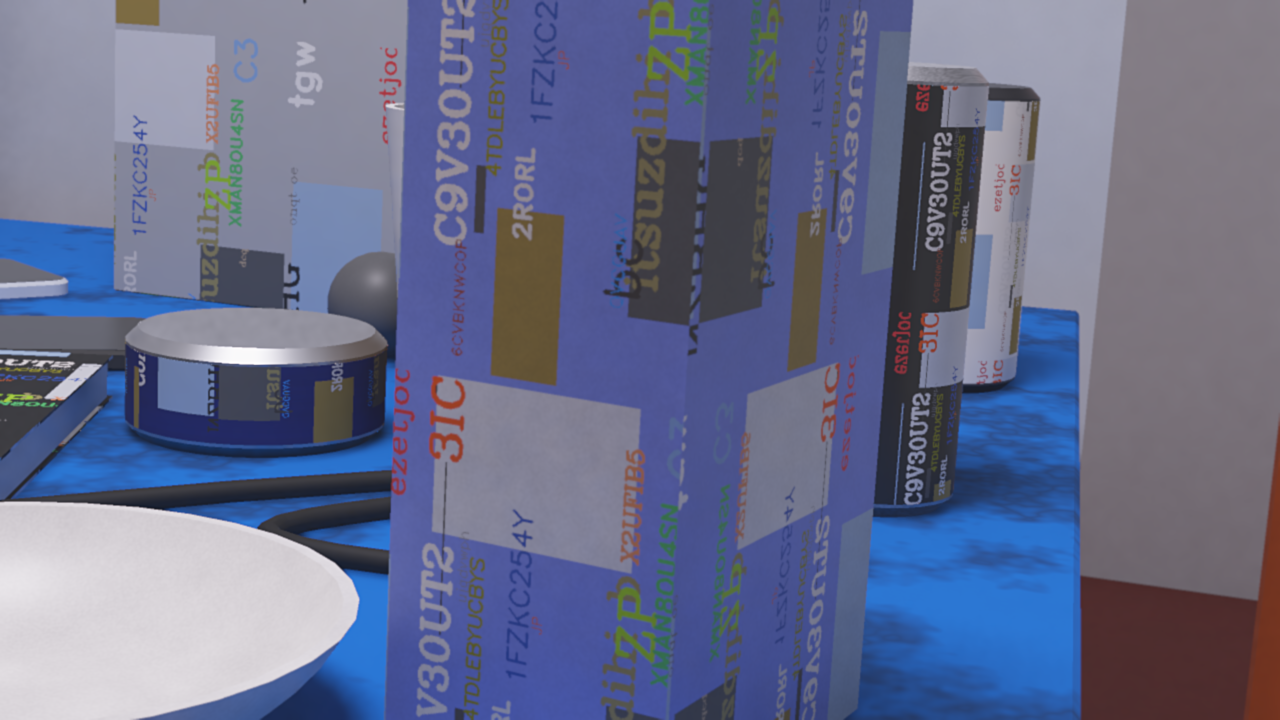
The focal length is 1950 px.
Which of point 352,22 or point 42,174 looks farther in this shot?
point 42,174

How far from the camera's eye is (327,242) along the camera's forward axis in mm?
872

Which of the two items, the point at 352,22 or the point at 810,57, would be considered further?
the point at 352,22

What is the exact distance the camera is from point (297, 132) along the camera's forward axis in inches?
34.20

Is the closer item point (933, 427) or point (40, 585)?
point (40, 585)

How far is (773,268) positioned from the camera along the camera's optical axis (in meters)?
0.352

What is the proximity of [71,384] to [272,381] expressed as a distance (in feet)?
0.246

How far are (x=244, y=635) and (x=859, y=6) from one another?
182 millimetres

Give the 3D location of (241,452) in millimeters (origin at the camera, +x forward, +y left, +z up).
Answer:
(612, 125, -29)

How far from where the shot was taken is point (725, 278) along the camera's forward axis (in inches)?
13.17

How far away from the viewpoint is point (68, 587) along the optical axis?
435 millimetres

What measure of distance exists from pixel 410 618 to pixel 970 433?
1.266ft

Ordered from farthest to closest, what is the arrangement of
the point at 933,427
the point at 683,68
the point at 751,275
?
the point at 933,427 > the point at 751,275 > the point at 683,68

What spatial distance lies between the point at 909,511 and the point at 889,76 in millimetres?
223

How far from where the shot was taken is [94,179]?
3.988 feet

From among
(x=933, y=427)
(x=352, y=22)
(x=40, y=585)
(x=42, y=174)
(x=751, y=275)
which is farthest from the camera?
(x=42, y=174)

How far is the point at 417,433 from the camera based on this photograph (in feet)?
1.162

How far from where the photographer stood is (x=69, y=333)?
76.0 cm

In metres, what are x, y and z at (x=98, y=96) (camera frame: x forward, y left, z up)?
(1.206, 0.334, 0.163)

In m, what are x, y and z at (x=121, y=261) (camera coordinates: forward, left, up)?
(0.912, 0.242, 0.046)

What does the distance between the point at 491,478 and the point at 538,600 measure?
0.023m

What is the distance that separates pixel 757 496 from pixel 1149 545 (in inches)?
110.00

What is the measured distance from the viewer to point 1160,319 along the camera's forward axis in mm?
2973
